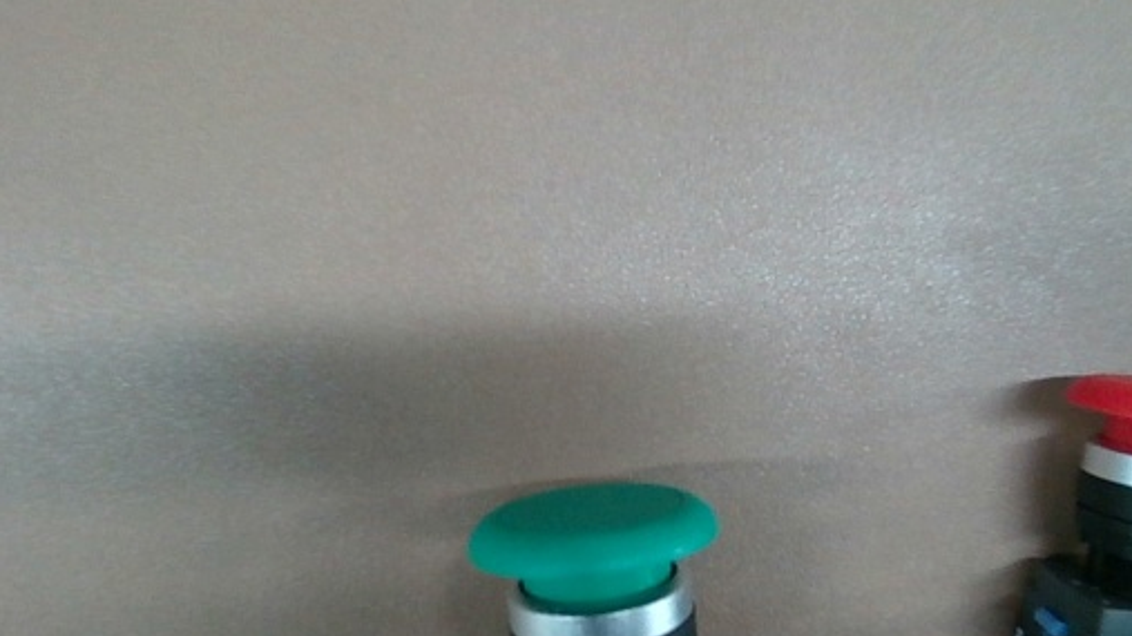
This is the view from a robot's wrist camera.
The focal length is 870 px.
the green button length:
0.037m
